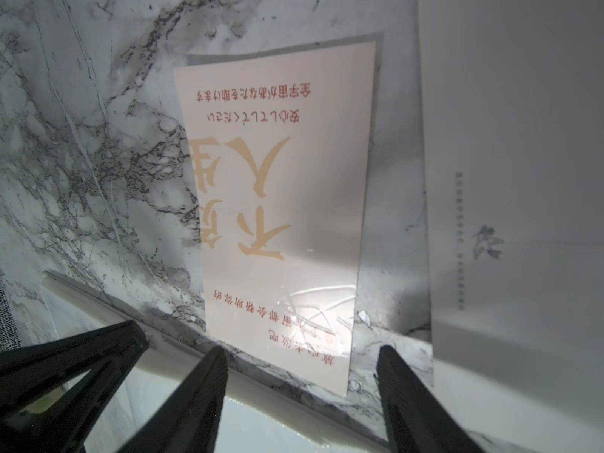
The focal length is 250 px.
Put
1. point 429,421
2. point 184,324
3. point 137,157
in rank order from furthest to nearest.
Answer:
1. point 184,324
2. point 137,157
3. point 429,421

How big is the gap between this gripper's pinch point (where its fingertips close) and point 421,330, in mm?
50

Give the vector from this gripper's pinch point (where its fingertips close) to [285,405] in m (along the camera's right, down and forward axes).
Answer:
(-0.011, 0.051, 0.056)

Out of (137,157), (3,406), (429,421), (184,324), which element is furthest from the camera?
(184,324)

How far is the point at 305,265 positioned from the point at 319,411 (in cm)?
8.3

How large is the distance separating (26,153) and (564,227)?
408 mm

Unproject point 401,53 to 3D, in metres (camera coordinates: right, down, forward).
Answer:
(0.034, -0.055, 0.085)

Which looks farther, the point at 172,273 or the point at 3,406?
the point at 172,273

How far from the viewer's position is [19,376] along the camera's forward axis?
0.107 m

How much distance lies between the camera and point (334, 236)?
0.114 meters

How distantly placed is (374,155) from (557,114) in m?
0.052

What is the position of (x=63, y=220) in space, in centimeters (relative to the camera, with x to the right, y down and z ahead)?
(-23.6, -0.5, 25.1)

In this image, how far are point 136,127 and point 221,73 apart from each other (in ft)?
0.265

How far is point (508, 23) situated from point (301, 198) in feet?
0.283

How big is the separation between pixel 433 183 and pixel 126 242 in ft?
0.720

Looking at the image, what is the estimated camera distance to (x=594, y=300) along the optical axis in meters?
0.077

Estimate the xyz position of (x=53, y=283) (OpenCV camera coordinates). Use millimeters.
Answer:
(-281, 60, 289)

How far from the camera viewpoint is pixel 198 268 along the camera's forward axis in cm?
16.6

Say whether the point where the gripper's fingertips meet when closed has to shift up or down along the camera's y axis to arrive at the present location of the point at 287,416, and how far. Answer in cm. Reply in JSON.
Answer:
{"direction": "down", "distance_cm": 5.2}

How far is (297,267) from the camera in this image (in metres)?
0.128

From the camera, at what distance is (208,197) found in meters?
0.145

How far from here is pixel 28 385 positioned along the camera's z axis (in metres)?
0.110

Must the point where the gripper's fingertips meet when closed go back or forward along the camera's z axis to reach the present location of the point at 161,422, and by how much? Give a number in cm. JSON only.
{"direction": "back", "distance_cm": 3.3}

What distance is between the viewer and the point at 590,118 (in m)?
0.068

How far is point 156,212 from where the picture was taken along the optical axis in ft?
0.570

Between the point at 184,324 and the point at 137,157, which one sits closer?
the point at 137,157

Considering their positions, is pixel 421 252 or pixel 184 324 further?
pixel 184 324
